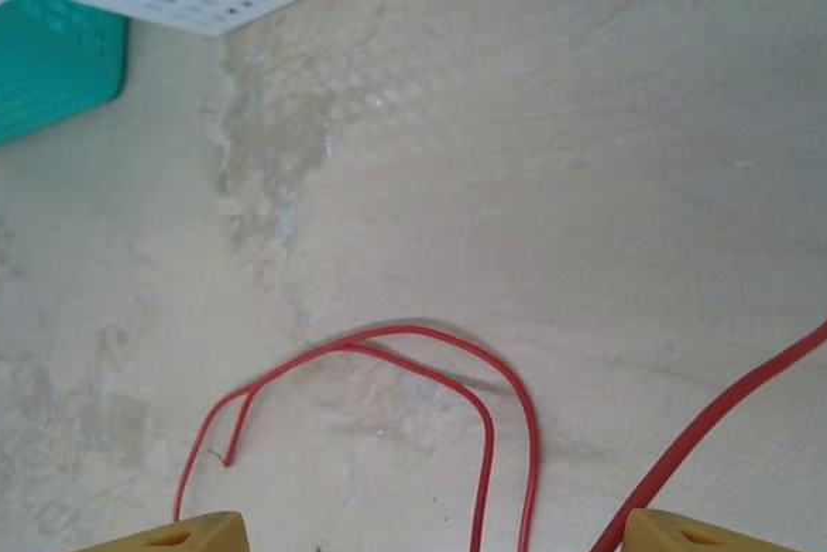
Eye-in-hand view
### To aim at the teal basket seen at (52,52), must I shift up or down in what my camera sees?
up

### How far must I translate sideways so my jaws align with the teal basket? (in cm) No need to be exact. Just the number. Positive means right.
-21

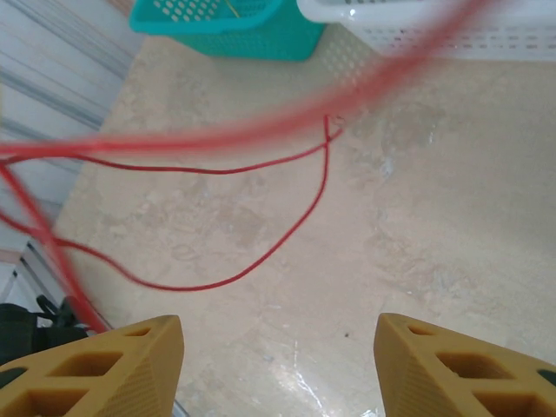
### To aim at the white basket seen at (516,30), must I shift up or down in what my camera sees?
up

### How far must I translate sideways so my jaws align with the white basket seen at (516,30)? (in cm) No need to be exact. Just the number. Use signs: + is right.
15

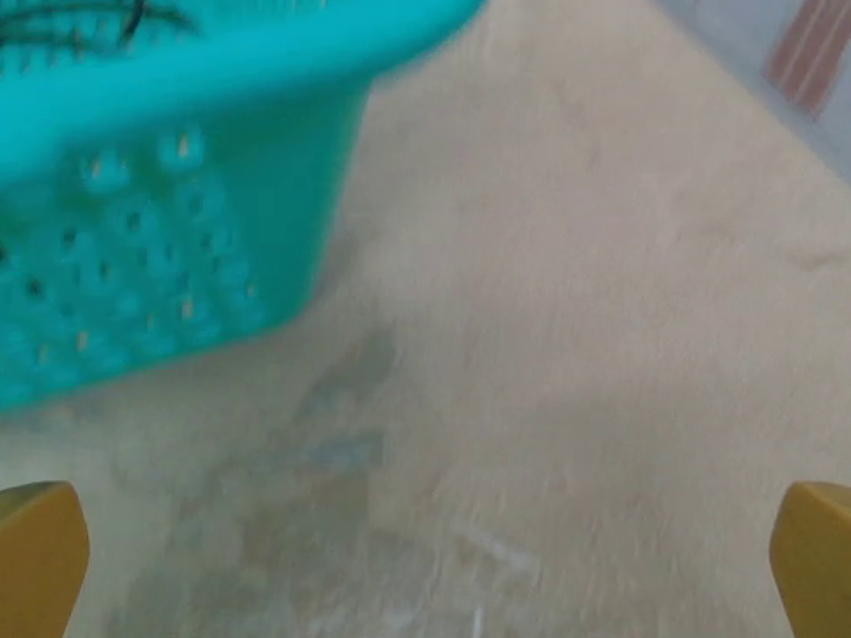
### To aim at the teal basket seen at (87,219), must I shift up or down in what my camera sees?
up

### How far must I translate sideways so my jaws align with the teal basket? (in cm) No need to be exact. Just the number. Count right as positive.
-5

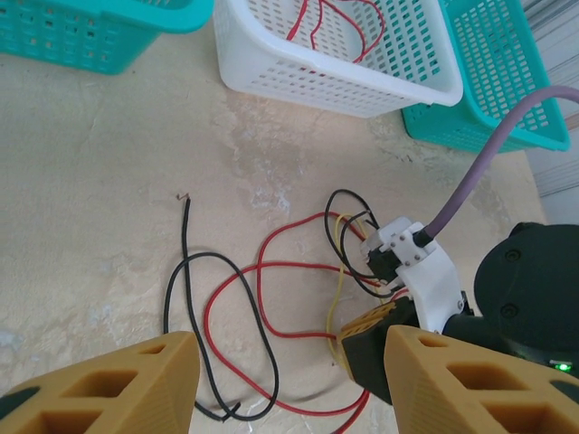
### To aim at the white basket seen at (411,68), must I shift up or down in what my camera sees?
up

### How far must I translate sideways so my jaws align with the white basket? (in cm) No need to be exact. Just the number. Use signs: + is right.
14

